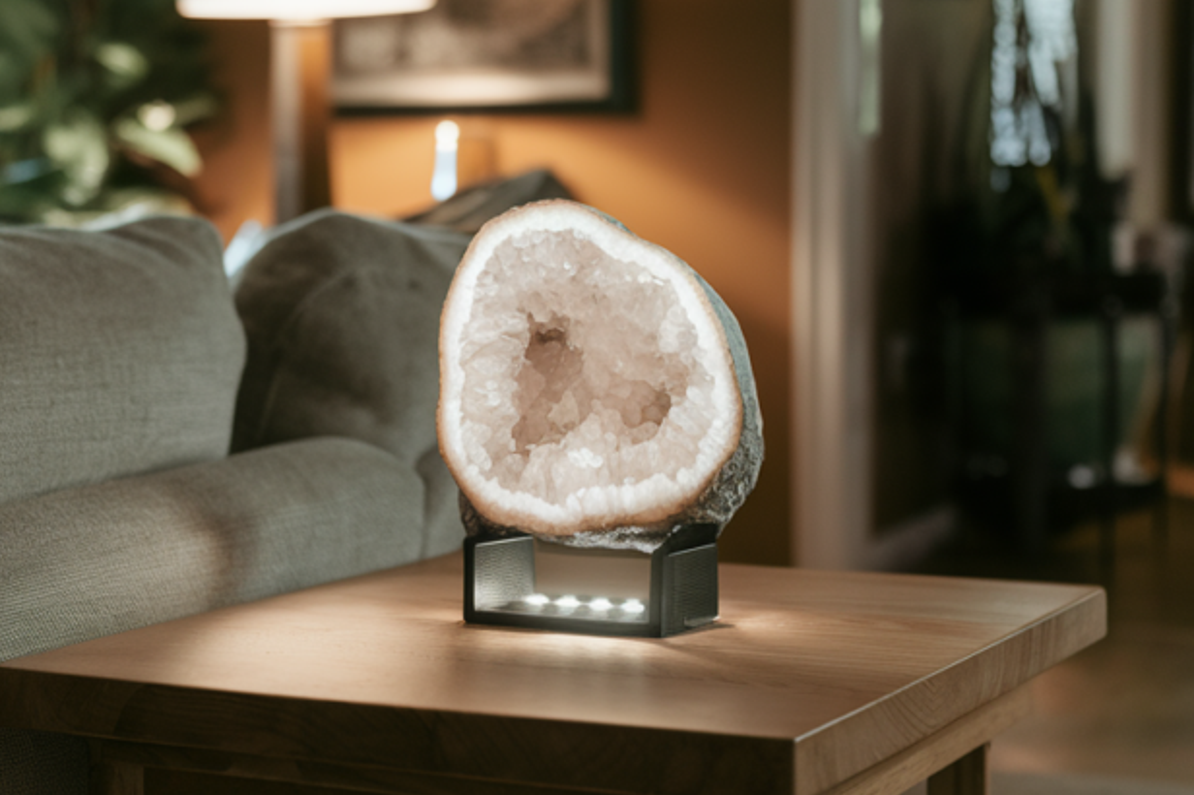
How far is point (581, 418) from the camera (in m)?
1.316
